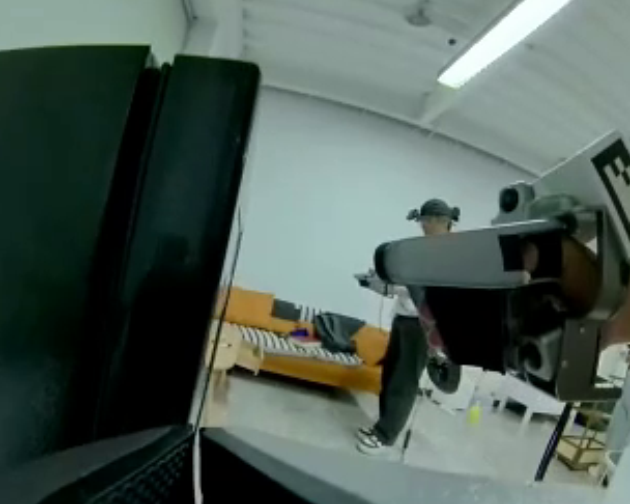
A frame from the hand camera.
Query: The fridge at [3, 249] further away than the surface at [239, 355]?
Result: no
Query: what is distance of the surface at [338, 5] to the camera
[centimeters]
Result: about 207.1 centimeters
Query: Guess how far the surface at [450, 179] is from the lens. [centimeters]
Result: about 343.1 centimeters
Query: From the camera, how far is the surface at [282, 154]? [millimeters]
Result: about 2981 millimeters
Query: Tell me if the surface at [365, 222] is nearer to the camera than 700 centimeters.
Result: yes
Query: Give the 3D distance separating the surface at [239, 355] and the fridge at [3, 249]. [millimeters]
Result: about 1864 millimeters
